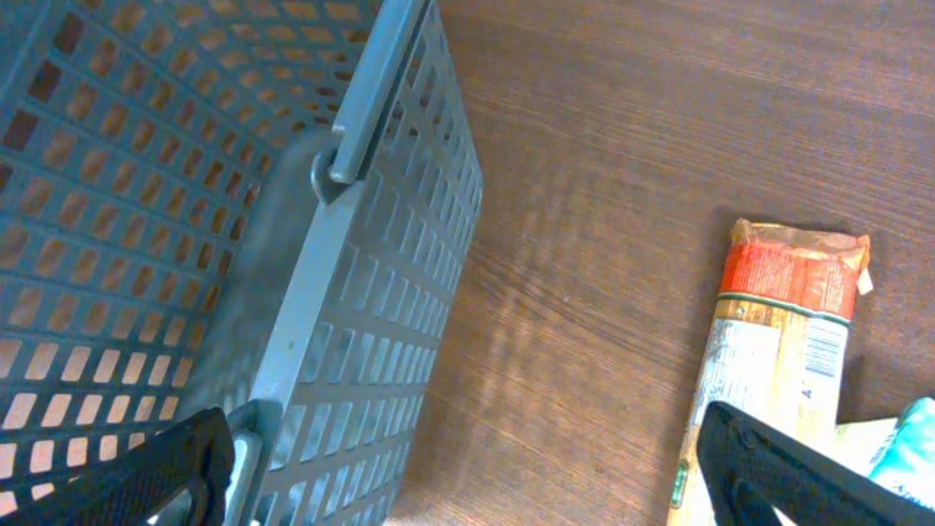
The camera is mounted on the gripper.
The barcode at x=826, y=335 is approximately 1 in in width.
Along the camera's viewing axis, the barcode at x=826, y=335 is 13 in out.
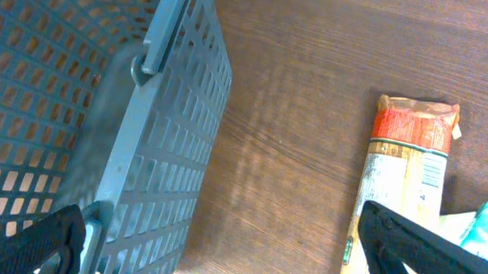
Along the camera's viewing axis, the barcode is 13 in out.
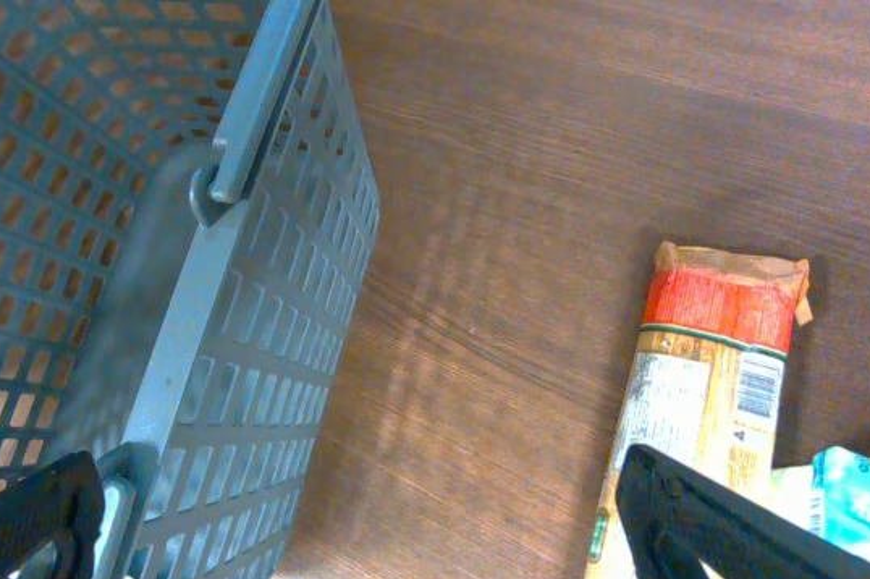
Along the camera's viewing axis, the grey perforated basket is 16 in out.
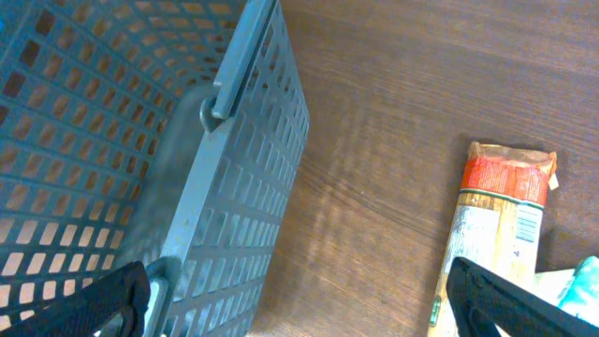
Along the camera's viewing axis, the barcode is 13 in out.
